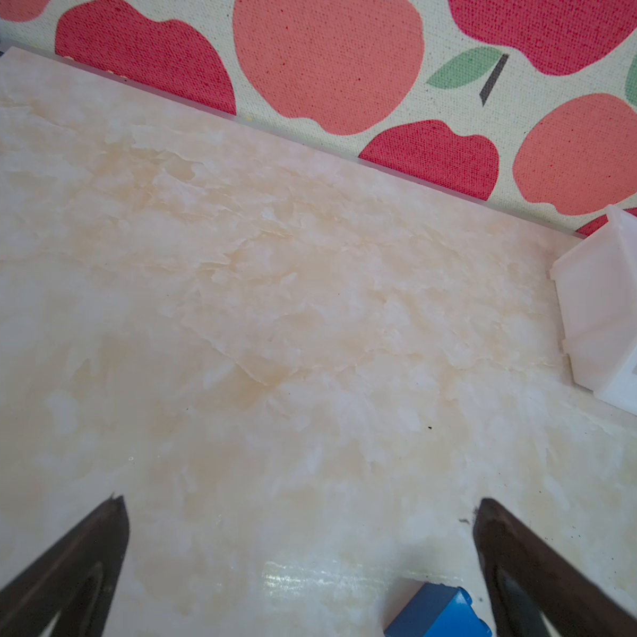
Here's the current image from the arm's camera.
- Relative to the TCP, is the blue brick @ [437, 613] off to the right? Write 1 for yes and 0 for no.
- 1
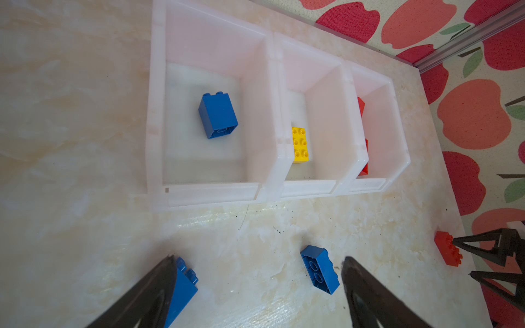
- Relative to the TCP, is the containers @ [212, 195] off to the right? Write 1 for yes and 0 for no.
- 0
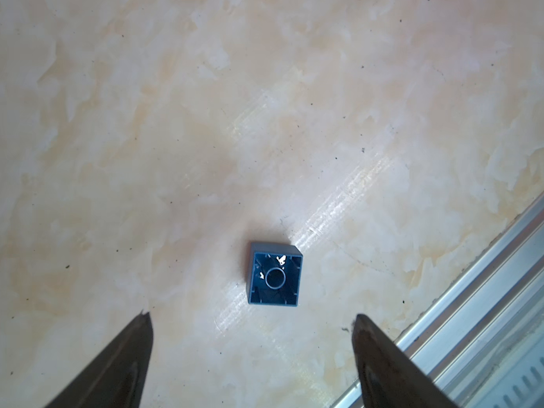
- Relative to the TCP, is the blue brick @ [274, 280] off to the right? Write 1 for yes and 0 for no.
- 1
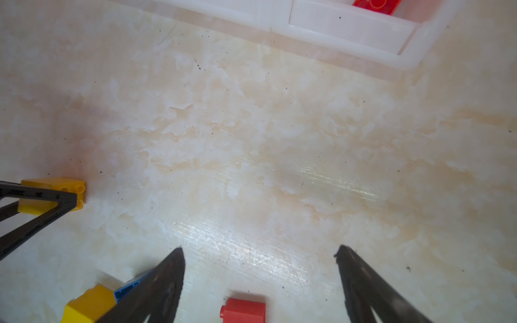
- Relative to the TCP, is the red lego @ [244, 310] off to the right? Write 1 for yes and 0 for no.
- 0
